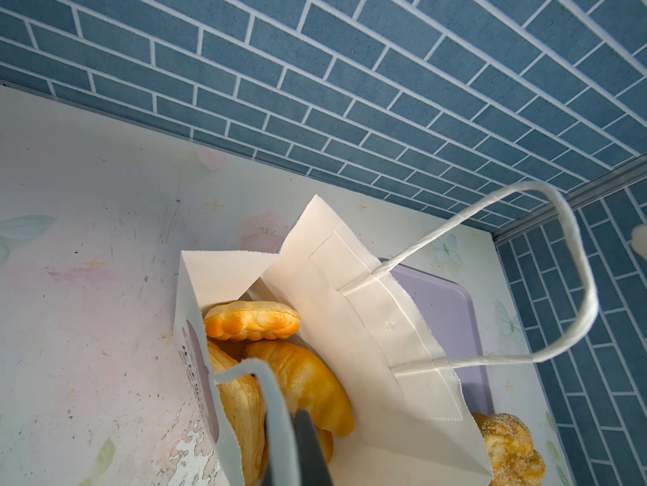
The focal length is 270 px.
Which of the croissant at x=306, y=387 and the spot at pixel x=267, y=94 is at the front, depth-wise? Answer: the croissant at x=306, y=387
Nearer to camera: the spot at pixel x=605, y=139, or the spot at pixel x=51, y=416? Answer: the spot at pixel x=51, y=416
Need depth of the spot at pixel x=58, y=468 from the camera. I need it in cm. Answer: 24.7 cm
What's the distance between the croissant at x=306, y=387 and the spot at pixel x=139, y=376? I need it in cm. Answer: 24.5 cm
Find the distance between the spot at pixel x=502, y=102 and the camera. I need it in cm. Answer: 54.9 cm
